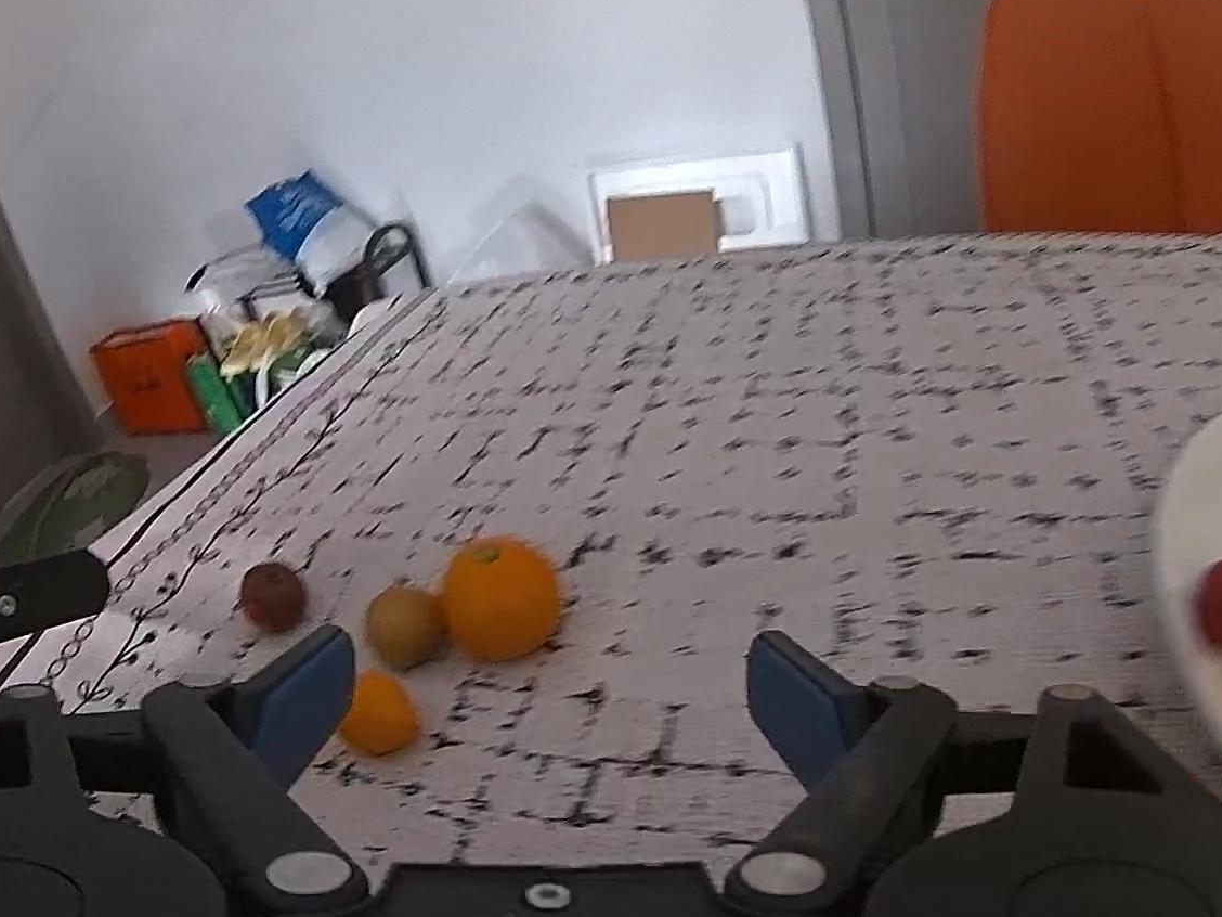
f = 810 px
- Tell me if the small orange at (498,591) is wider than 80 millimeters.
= No
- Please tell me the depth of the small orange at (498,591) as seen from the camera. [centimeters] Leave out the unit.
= 23.4
